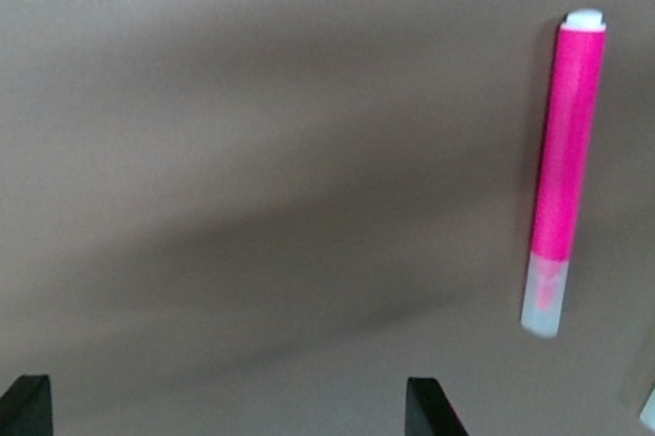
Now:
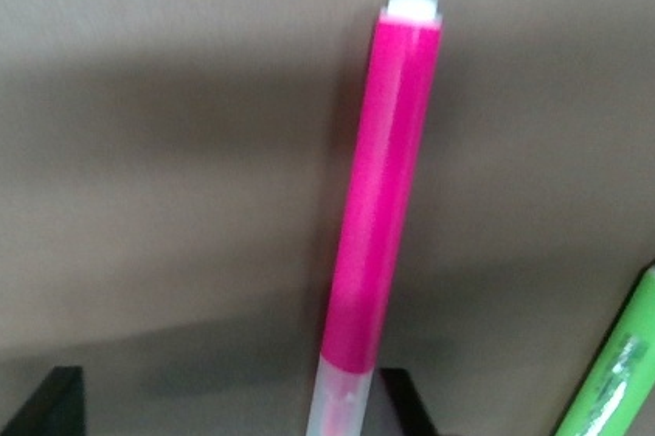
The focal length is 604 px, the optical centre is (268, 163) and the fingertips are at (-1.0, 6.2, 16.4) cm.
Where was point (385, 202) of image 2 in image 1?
[572, 154]
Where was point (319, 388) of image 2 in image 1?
[532, 275]
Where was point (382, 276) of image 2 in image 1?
[574, 197]
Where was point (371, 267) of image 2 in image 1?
[566, 193]
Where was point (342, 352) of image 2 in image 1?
[548, 248]
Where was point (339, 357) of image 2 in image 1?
[546, 252]
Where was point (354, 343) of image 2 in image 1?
[557, 241]
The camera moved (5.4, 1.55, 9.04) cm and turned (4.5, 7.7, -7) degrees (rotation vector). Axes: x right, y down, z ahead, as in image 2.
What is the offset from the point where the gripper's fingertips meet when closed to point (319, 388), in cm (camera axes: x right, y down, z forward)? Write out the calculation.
Same point in image 1: (532, 275)
Lens distortion: small
Corrected for the turn = (532, 275) rotated by (-4.5, -7.7, 7) degrees = (427, 344)
Shift in x = 427 - 319 = 108 px
Pixels from centre = 427 - 268 = 159 px
Depth = (focal length * move right - pixels from centre * move ahead) / shift = (604 * 5.4 - 159 * 9.04) / 108 = (3261.6 - 1437.36) / 108 = 1824.24 / 108 = 16.9 cm
Right of the camera = (x - centre x) * depth / focal length = (319 - 268) * 16.9 / 604 = 1.4 cm
Down from the camera = (y - centre y) * depth / focal length = (388 - 163) * 16.9 / 604 = 6.3 cm
Offset = (right, down, depth) - fingertips = (1.4, 6.3, 16.9) - (-1.0, 6.2, 16.4) = (2.4, 0.1, 0.5) cm
Between the fingers? maybe
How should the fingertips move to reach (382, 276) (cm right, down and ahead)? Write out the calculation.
Same point in image 1: (574, 197)
Lens distortion: small
Corrected for the turn = (574, 197) rotated by (-4.5, -7.7, 7) degrees = (472, 272)
Shift in x = 472 - 382 = 90 px
Pixels from centre = 472 - 268 = 204 px
Depth = (focal length * move right - pixels from centre * move ahead) / shift = (604 * 5.4 - 204 * 9.04) / 90 = (3261.6 - 1844.16) / 90 = 1417.44 / 90 = 15.7 cm
Right of the camera = (x - centre x) * depth / focal length = (382 - 268) * 15.7 / 604 = 3.0 cm
Down from the camera = (y - centre y) * depth / focal length = (276 - 163) * 15.7 / 604 = 2.9 cm
Offset = (right, down, depth) - fingertips = (3.0, 2.9, 15.7) - (-1.0, 6.2, 16.4) = (4.0, -3.3, -0.7) cm
Between the fingers? no
